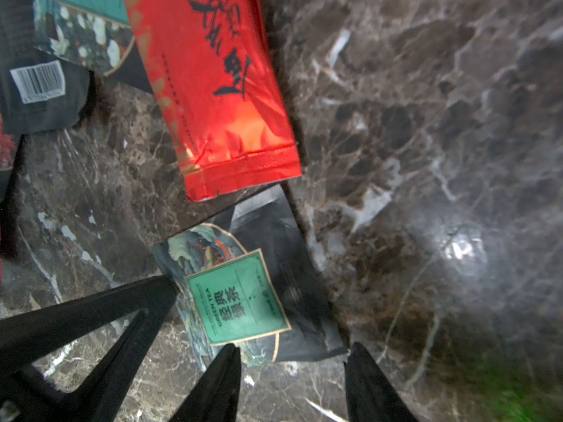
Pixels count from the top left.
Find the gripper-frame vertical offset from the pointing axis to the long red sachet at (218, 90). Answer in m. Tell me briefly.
It's 0.087 m up.

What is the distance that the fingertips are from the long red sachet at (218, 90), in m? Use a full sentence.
The straight-line distance between the gripper tips and the long red sachet at (218, 90) is 0.097 m.

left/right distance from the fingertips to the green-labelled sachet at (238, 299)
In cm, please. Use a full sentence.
The side-to-side move that centers the gripper on the green-labelled sachet at (238, 299) is 2.6 cm to the left.

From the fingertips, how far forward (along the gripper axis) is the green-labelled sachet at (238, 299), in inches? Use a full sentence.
The along-axis distance from the fingertips to the green-labelled sachet at (238, 299) works out to 1.0 in.

